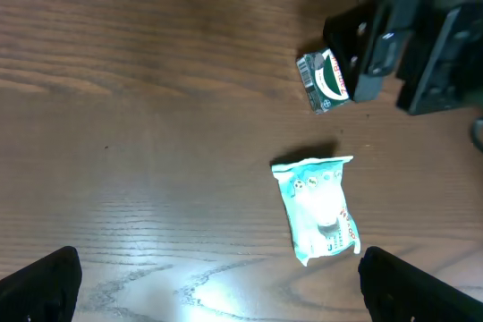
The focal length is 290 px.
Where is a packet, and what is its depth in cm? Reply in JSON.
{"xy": [324, 227], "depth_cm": 31.9}
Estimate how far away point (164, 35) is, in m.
0.302
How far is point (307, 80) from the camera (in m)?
0.319
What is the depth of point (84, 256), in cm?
30.1
